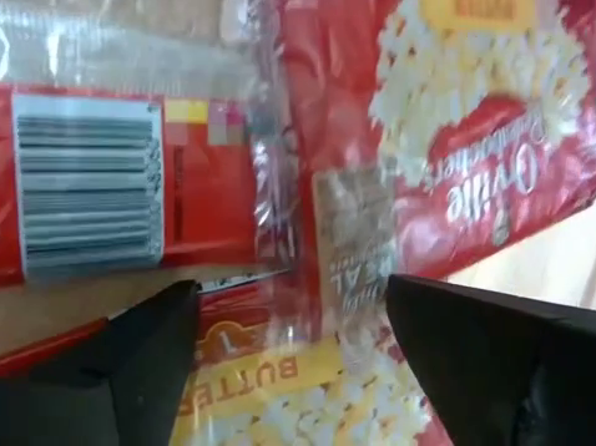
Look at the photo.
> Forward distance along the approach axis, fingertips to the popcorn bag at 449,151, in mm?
25mm
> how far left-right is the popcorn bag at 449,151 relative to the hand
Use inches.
right 1.9in
